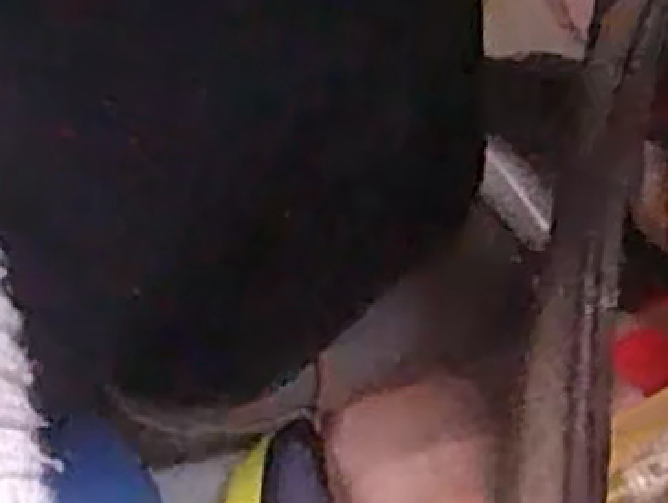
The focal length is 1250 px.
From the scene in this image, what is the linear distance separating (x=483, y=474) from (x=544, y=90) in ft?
0.682

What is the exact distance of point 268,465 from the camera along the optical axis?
0.616 metres

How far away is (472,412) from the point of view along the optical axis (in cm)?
61.8

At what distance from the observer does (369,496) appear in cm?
59.9

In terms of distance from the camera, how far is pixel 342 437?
0.614m

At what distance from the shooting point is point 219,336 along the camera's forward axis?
0.623m

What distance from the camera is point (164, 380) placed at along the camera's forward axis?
2.003ft

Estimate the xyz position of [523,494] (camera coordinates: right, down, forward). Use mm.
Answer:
(67, 86, 434)

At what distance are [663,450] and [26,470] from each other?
0.386m

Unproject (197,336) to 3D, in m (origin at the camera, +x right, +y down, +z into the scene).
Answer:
(-0.067, 0.042, 0.620)

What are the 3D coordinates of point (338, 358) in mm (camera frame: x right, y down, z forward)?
(2, 54, 629)

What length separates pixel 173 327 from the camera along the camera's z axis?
0.617m

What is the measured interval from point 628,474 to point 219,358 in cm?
20.7

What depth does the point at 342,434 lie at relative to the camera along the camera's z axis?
614mm

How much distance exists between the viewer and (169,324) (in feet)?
2.024
